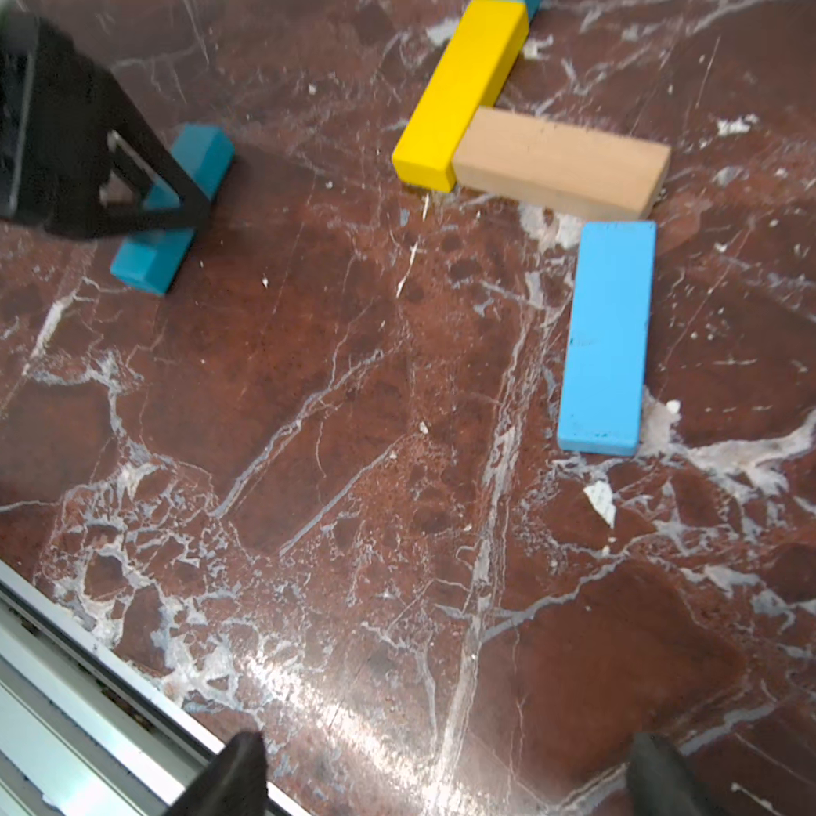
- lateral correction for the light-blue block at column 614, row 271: right
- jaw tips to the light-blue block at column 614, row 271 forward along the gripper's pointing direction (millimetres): 154
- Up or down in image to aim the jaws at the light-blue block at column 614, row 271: up
